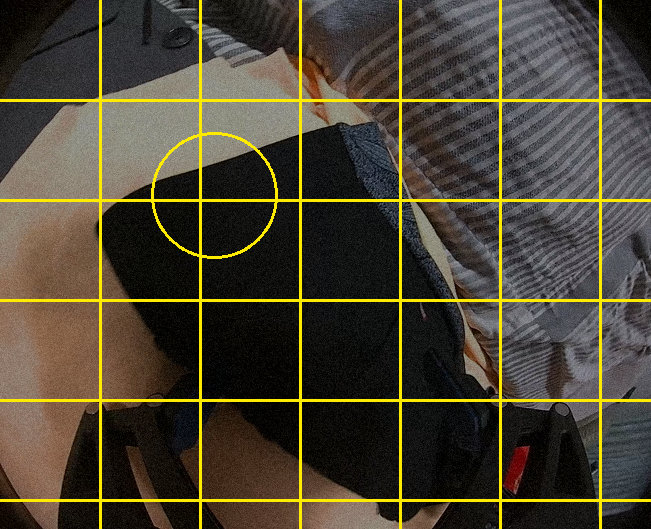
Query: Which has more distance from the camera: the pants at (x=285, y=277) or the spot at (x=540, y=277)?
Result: The spot at (x=540, y=277) is the farther one.
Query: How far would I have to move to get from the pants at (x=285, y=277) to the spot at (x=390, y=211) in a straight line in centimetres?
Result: About 9.4 cm, straight-line.
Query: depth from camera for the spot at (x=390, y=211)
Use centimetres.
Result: 17.0 cm from the camera.
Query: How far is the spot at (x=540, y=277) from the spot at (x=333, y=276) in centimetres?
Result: That's roughly 25.6 cm.
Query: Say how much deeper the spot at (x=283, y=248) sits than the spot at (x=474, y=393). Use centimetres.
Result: Just about 4.9 cm.
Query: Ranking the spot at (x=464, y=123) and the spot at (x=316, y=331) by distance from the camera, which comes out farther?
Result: Probably the spot at (x=464, y=123).
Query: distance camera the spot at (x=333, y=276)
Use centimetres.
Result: The spot at (x=333, y=276) sits about 13.9 cm away.
